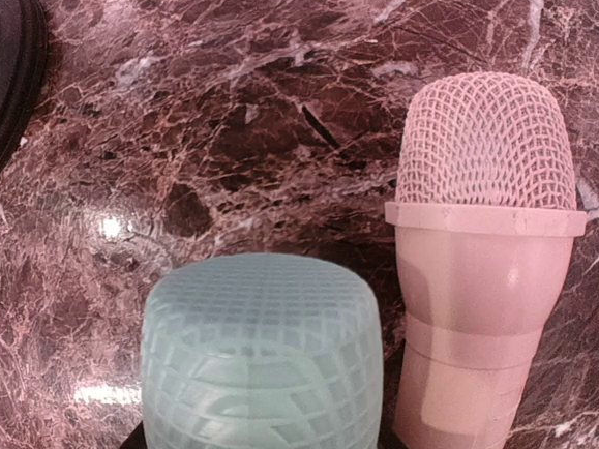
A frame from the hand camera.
Q: If the image is covered over from the bottom upward, is the mint green microphone near <262, 347> hidden before the pink microphone near <484, 215>? Format: JSON
A: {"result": "yes"}
Q: For a person standing opposite the camera and facing it, which side of the mint green microphone near <262, 347> is the pink microphone near <484, 215> on from their point of view, left or right? Format: JSON
A: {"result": "left"}
Q: If a reach ended at the pink microphone near <484, 215> instead of the mint green microphone near <262, 347>, which way must the arm go to fix it, left or right? Format: JSON
A: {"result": "left"}
